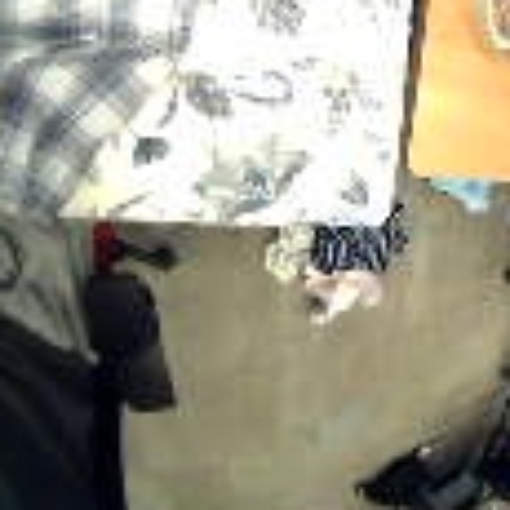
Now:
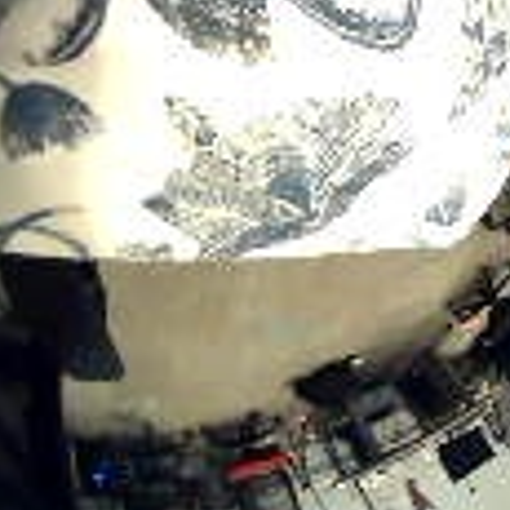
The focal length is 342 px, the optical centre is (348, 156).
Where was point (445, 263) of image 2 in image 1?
[485, 331]
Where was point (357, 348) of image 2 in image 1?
[420, 438]
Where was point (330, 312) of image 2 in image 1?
[381, 403]
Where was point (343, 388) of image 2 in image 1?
[418, 483]
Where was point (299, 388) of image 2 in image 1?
[371, 491]
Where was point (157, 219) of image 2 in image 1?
[198, 197]
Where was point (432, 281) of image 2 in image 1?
[477, 353]
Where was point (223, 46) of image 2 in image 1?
[218, 118]
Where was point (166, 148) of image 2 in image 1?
[201, 161]
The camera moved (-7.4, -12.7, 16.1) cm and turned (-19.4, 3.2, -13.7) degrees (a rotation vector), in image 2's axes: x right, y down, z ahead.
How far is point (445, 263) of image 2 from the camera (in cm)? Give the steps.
Match in image 1: (485, 331)
Lens distortion: too large to triangulate
Depth ≈ 202.1 cm
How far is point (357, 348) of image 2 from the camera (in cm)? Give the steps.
Match in image 1: (420, 438)
Lens distortion: too large to triangulate
Depth ≈ 214.9 cm
